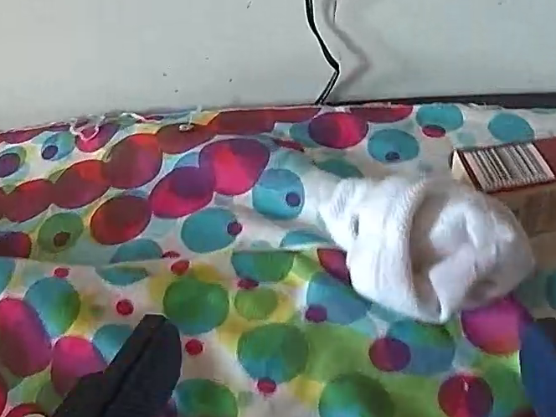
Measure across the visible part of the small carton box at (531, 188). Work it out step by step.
Actual size ≈ 3.8 cm
Endpoints: (525, 142), (538, 233)
Size in pixels = √((538 - 525)² + (233 - 142)²) = 92 px
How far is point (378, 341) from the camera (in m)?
0.175
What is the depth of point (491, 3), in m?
0.257
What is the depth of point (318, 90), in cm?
28.5
